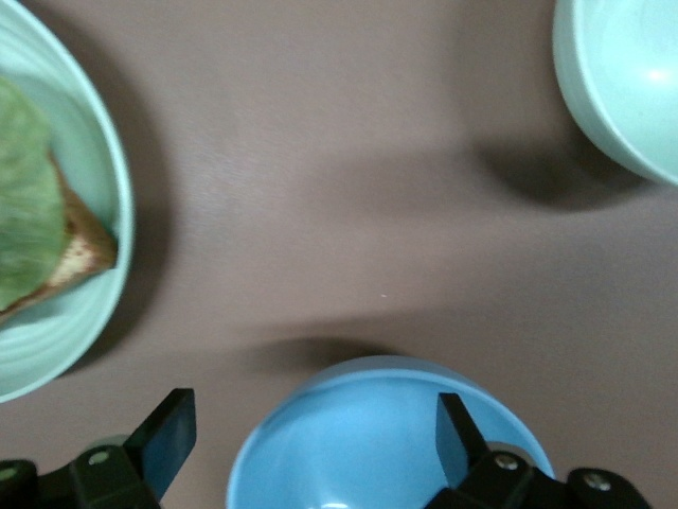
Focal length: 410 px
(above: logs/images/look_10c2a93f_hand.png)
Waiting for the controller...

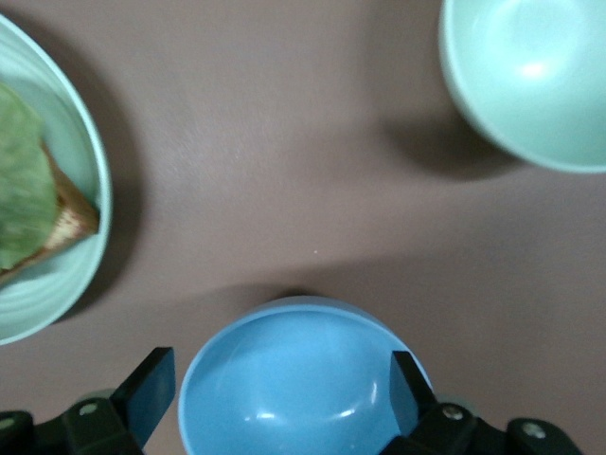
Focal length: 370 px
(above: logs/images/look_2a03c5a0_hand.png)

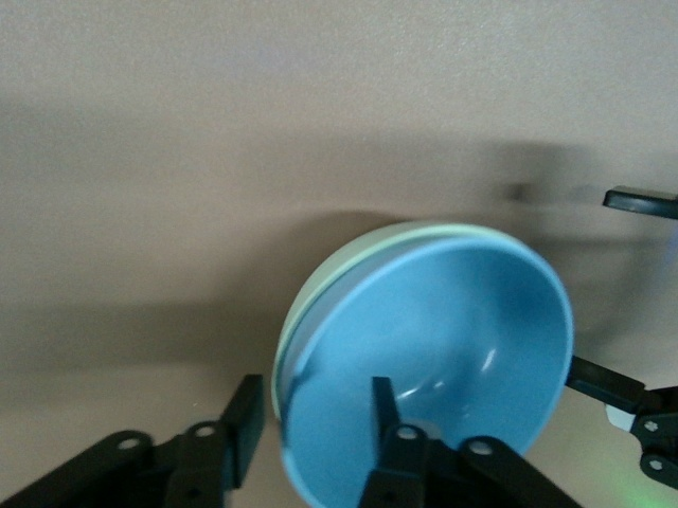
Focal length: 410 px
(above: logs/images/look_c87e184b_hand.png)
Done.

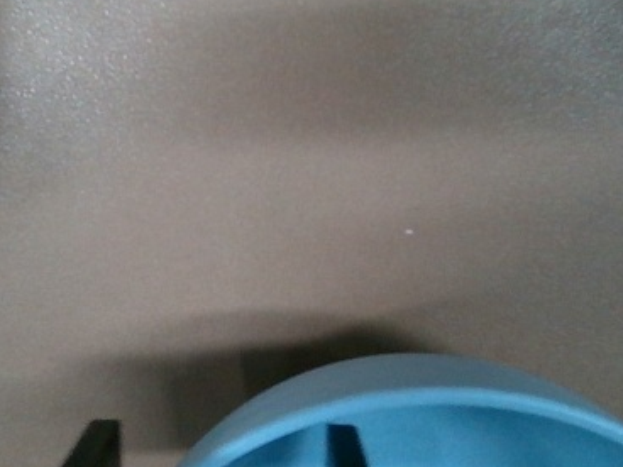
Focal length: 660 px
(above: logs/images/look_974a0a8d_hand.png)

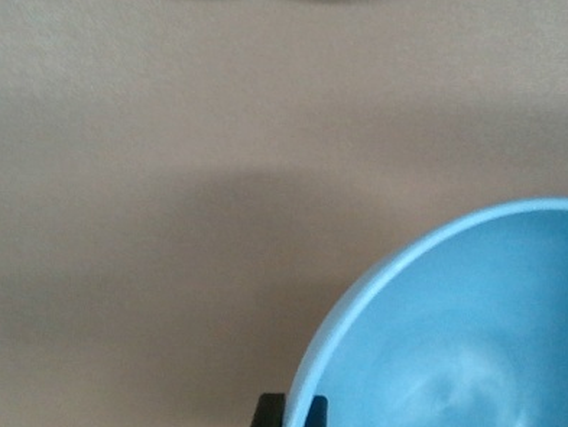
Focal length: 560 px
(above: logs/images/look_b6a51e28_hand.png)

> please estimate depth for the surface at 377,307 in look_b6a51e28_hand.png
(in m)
0.172 metres
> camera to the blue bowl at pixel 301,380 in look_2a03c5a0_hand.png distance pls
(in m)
0.227 metres
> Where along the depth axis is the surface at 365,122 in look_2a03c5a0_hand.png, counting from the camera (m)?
0.211 metres
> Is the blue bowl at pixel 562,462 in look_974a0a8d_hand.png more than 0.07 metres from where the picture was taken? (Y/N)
Y
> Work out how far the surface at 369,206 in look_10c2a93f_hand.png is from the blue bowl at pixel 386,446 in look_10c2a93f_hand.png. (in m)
0.118 metres
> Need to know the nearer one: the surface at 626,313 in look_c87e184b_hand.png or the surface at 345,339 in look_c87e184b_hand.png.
The surface at 345,339 in look_c87e184b_hand.png
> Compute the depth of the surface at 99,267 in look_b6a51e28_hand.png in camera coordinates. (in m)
0.281 metres
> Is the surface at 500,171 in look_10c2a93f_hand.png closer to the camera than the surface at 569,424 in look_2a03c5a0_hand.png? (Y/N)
Y
